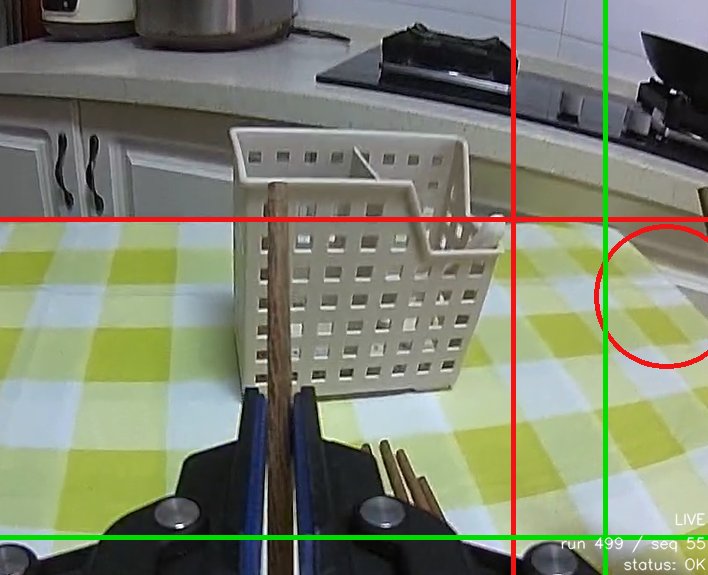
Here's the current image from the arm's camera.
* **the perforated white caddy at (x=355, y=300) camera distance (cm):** 30.4
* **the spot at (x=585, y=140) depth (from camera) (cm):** 62.8
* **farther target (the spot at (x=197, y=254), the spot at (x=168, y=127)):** spot at (x=168, y=127)
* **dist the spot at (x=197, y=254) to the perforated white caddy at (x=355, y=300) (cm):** 22.2
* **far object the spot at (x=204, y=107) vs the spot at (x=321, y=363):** spot at (x=204, y=107)
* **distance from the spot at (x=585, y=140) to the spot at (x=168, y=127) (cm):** 56.3
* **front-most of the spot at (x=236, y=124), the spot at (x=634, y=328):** spot at (x=634, y=328)
